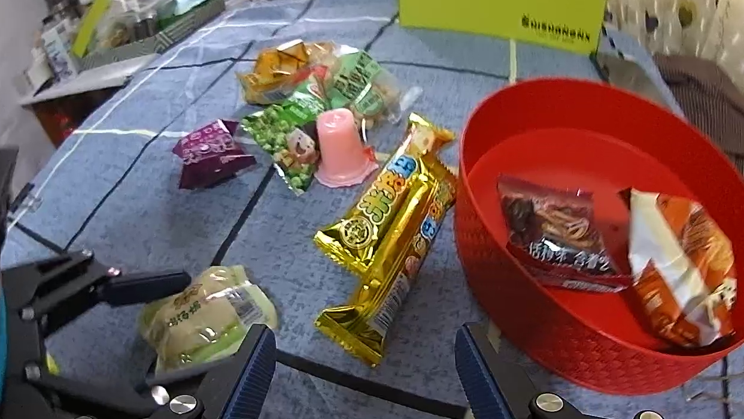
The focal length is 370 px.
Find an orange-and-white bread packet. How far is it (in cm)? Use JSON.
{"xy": [665, 276], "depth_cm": 12.8}
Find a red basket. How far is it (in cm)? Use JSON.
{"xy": [559, 133], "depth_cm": 25.3}
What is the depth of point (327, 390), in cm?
16.2
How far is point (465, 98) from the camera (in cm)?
30.3
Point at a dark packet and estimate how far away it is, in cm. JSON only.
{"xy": [209, 151], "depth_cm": 24.6}
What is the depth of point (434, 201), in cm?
20.6
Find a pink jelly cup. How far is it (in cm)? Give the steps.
Position in the image: (346, 160)
Opposite edges: (319, 115), (353, 184)
Size in pixels = √((353 − 319)² + (184 − 115)²) = 77 px
Real size ≈ 5.2 cm
Distance = focal length × real size ÷ size in pixels = 370 × 5.2 ÷ 77 = 25.0 cm
